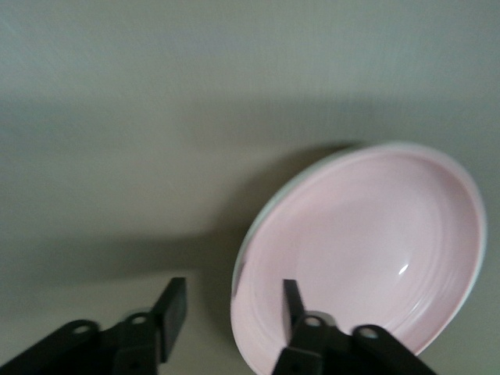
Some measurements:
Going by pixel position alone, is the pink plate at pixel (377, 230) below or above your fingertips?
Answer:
Above.
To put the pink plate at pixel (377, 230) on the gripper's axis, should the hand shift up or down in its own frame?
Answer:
Up.
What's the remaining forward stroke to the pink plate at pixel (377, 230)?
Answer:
5.4cm.
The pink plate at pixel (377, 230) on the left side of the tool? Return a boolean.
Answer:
False
